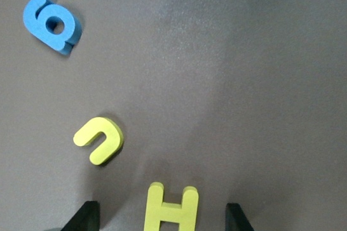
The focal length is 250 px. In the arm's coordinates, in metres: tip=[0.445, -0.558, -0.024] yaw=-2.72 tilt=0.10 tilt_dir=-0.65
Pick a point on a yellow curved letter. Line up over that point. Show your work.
Yellow curved letter: at (112, 135)
Going straight down, the gripper lands at: (161, 217)
Gap right in the picture: about -0.024 m
Gap up in the picture: about 0.056 m
Picture right, in the arm's axes = (cos(yaw), sin(yaw)) = (cos(-2.72), sin(-2.72)) = (-0.912, -0.409)
Picture up, in the arm's axes = (-sin(yaw), cos(yaw)) = (0.409, -0.912)
Move = gap right * picture right + gap up * picture up = -0.024 * (-0.912, -0.409) + 0.056 * (0.409, -0.912) = (0.045, -0.041) m
New position = tip + move = (0.445, -0.558) + (0.045, -0.041) = (0.490, -0.599) m
Distance to move = sqrt(0.045^2 + (-0.041)^2) = 0.061 m
Lined up before moving (within 0.02 m)? 0.061 >= 0.02, so no
